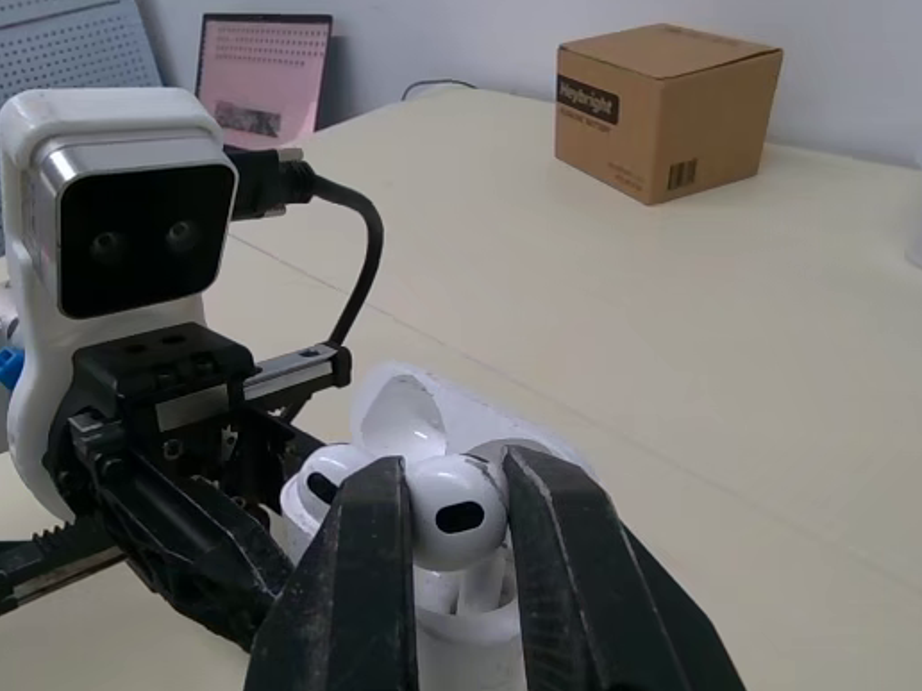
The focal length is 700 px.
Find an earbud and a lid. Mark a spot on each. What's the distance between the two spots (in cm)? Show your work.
Earbud: pixel (456, 488), depth ≈ 9.3 cm
Lid: pixel (678, 54), depth ≈ 54.4 cm
Gap in the image plane ≈ 35.8 cm
Depth gap = 54.4 − 9.3 = 45.1 cm
Straight-line distance = √(gap in the image plane² + depth gap²) = √(35.8² + 45.1²) = 57.6 cm
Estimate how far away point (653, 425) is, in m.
0.376
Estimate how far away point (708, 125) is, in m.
0.538
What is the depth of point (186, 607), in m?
0.135
